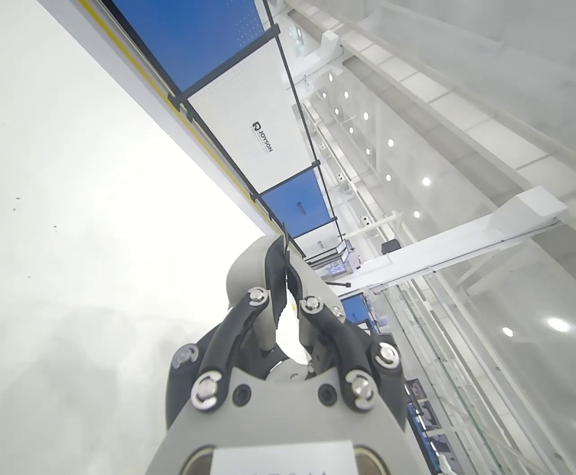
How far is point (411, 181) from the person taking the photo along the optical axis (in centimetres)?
507.7

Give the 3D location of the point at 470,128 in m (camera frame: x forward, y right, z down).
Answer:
(3.335, 3.108, -2.063)

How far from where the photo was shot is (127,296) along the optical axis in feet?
0.695

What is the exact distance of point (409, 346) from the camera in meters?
5.084

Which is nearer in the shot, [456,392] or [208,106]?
[208,106]

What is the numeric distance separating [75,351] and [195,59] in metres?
2.240

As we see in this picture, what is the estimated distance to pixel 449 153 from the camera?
4.022 meters

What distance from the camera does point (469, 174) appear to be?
3.798 m

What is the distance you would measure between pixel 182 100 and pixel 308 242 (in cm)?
268.3

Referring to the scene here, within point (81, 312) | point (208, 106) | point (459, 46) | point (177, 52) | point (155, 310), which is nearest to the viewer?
point (81, 312)

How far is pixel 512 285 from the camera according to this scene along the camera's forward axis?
349.8cm

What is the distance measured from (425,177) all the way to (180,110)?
5.035m

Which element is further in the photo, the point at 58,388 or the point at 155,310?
the point at 155,310

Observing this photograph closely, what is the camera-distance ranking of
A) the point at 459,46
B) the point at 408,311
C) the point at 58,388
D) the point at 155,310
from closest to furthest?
the point at 58,388 → the point at 155,310 → the point at 459,46 → the point at 408,311

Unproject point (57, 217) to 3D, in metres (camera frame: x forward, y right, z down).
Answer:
(0.180, -0.207, -0.030)

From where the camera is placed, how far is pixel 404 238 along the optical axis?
535.6 cm

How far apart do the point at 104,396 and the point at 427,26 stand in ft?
19.888

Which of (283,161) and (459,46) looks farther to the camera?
(459,46)

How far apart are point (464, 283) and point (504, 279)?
919mm

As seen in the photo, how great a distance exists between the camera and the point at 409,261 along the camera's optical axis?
346.5cm

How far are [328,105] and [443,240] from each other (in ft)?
20.898

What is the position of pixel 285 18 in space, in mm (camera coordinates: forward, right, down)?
(6047, -14, -7093)

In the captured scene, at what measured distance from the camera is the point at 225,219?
50.0cm
